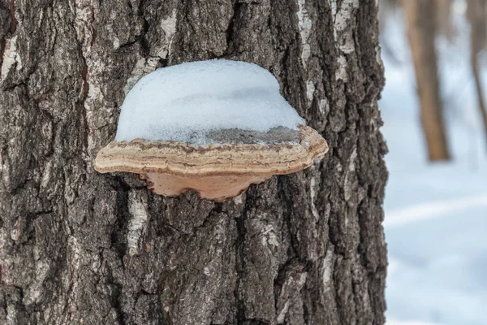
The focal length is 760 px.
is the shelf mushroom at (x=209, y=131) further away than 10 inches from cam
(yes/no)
Yes.

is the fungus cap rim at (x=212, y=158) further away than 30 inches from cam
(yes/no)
No.

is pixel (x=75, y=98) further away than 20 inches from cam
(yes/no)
Yes.

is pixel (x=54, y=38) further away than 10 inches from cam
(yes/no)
Yes.

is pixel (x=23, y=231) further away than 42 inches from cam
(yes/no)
No.

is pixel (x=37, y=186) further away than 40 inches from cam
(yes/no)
No.

